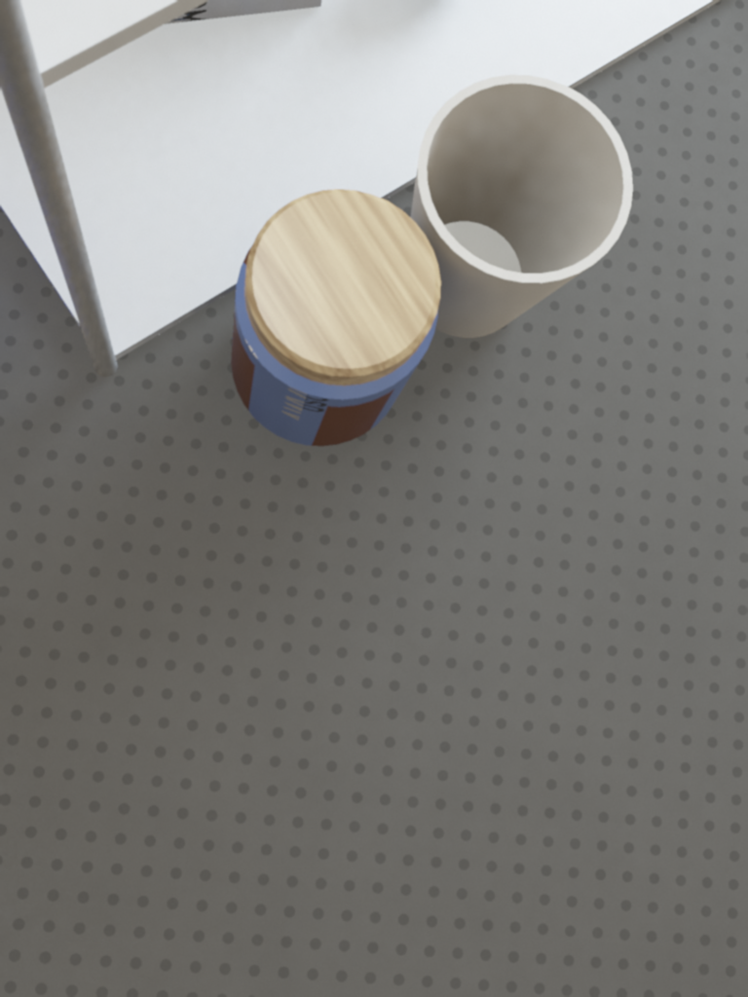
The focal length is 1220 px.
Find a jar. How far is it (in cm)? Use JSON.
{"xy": [332, 315], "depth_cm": 37.4}
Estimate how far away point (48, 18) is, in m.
0.254
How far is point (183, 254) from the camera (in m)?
0.466
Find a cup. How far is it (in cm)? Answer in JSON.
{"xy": [516, 197], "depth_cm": 46.2}
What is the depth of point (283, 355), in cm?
37.2
